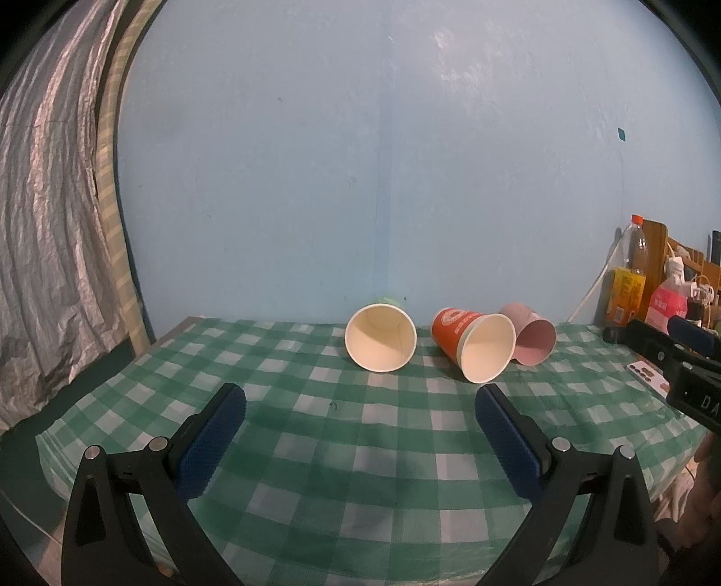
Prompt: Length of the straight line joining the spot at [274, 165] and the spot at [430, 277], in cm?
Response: Approx. 32.4 centimeters.

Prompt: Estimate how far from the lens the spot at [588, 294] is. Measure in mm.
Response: Approx. 452 millimeters.

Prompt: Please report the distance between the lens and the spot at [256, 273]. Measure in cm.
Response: Approx. 46.5 centimeters.

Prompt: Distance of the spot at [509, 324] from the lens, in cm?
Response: Approx. 30.3 centimeters.

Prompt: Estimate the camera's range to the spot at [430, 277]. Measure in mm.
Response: Approx. 457 millimeters.

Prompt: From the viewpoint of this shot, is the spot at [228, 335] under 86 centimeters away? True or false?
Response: True.

